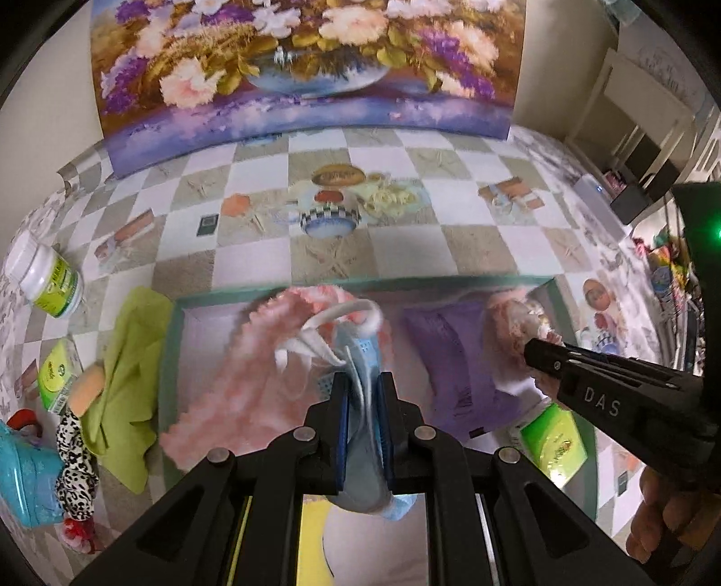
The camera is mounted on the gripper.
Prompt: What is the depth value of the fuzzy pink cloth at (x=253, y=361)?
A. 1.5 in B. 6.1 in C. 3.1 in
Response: B. 6.1 in

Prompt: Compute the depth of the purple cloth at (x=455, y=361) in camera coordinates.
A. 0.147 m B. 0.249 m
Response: A. 0.147 m

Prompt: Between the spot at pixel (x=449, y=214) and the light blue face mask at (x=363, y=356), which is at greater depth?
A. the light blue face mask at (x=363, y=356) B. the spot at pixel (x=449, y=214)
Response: B. the spot at pixel (x=449, y=214)

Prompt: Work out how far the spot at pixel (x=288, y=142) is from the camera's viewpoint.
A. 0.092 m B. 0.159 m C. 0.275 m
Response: C. 0.275 m

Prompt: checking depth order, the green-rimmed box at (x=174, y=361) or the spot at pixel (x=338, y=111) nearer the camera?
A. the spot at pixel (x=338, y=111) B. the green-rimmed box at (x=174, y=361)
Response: B. the green-rimmed box at (x=174, y=361)

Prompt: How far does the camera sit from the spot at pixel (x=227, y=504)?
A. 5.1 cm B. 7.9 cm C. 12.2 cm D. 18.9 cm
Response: A. 5.1 cm

